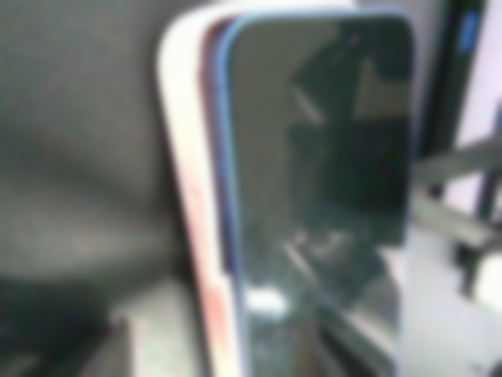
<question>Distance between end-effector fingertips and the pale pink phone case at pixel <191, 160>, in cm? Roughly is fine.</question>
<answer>4 cm.</answer>
